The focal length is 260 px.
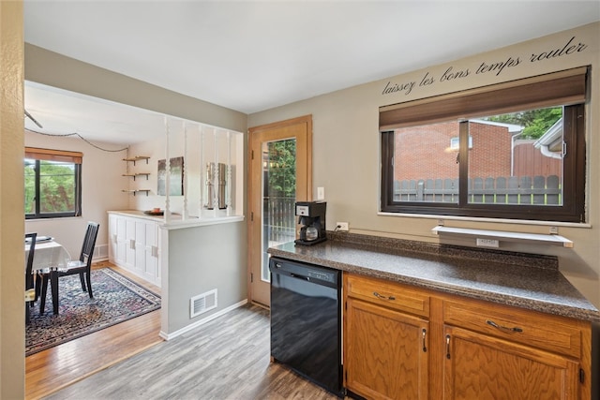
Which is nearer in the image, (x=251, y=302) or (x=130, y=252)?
(x=251, y=302)

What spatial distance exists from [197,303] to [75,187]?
408cm

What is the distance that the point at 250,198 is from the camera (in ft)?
10.4

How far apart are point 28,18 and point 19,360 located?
1.89 meters

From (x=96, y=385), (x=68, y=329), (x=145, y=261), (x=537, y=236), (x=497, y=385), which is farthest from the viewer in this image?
(x=145, y=261)

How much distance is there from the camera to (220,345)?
2.33m

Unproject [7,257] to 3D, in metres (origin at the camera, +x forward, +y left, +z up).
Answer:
(0.45, 0.52, -0.10)

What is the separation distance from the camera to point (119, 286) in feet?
12.2

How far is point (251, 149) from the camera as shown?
3.13 m

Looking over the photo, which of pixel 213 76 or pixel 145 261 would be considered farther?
pixel 145 261

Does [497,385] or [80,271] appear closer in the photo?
[497,385]

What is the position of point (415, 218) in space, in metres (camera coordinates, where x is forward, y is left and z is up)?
(2.04, -0.92, -0.15)

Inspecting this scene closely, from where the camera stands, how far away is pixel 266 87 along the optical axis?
2.39 metres

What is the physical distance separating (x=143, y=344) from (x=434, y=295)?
2471 mm

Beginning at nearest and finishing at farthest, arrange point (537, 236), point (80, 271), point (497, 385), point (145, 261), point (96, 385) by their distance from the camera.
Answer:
point (497, 385) < point (537, 236) < point (96, 385) < point (80, 271) < point (145, 261)

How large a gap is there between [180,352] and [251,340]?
1.99 ft

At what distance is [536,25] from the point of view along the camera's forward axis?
1.50 metres

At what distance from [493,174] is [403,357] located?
1384mm

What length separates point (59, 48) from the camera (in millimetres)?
1736

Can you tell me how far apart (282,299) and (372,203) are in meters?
1.10

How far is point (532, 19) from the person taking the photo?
1448mm

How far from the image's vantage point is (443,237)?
1.92m

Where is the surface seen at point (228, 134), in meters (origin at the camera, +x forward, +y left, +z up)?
(3.06, 0.85, 0.78)
